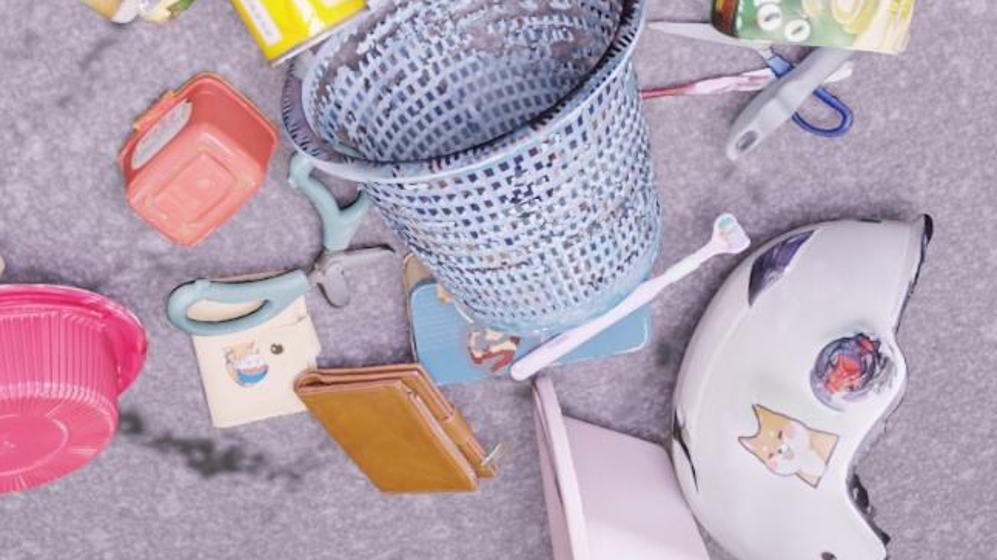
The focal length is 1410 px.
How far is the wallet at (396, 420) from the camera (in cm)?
101.3
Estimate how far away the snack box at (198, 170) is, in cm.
91.0
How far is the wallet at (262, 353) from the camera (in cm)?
100.7
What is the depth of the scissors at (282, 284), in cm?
93.8
